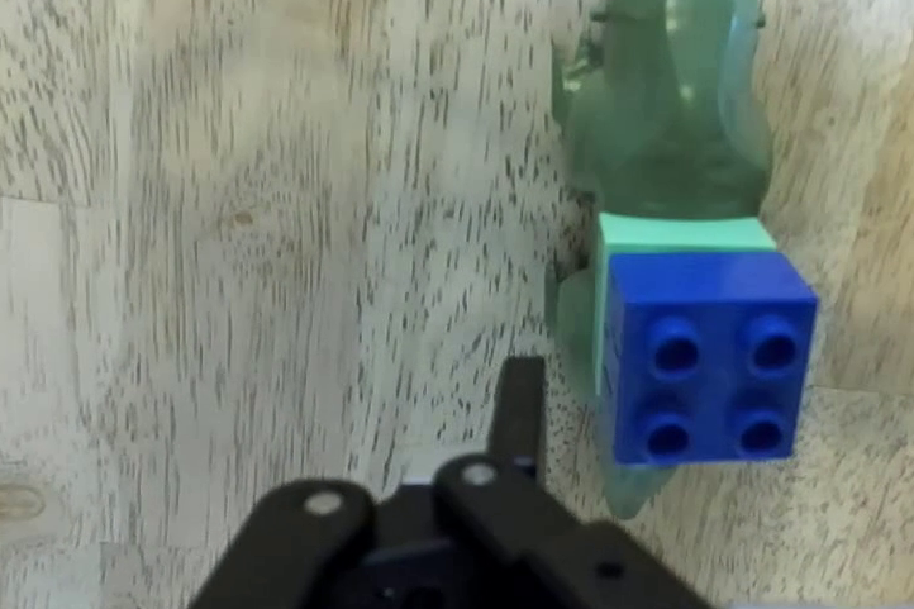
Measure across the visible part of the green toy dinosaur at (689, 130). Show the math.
Actual span ~ 4.3 cm
Endpoints: (563, 128), (769, 132)
Span in the image = sqrt((769 - 563)**2 + (132 - 128)**2) = 206 px
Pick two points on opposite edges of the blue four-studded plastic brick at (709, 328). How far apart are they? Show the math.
Actual span ~ 3.6 cm
Endpoints: (709, 253), (709, 461)
Span in the image = 461 - 253 = 208 px
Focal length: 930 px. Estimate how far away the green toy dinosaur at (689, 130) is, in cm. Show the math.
Distance from the camera = focal length * actual span / span in the image = 930 * 4.3 / 206 = 19.4 cm
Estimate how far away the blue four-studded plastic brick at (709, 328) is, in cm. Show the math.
Distance from the camera = focal length * actual span / span in the image = 930 * 3.6 / 208 = 16.1 cm
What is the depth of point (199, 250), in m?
0.231
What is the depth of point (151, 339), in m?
0.239
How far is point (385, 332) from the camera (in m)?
0.245
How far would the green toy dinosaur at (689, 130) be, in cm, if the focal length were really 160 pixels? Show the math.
Distance from the camera = focal length * actual span / span in the image = 160 * 4.3 / 206 = 3.3 cm
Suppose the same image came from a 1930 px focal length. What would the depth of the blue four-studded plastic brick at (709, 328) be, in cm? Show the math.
Distance from the camera = focal length * actual span / span in the image = 1930 * 3.6 / 208 = 33.4 cm
